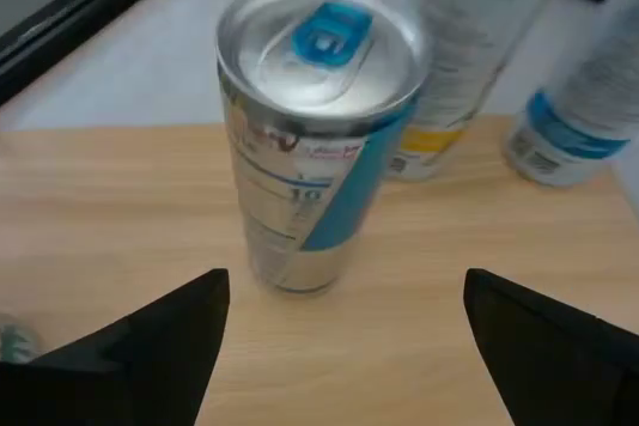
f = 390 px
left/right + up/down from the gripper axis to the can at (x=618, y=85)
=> right by 13.3 cm; up by 5.2 cm
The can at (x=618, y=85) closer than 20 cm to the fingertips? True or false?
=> true
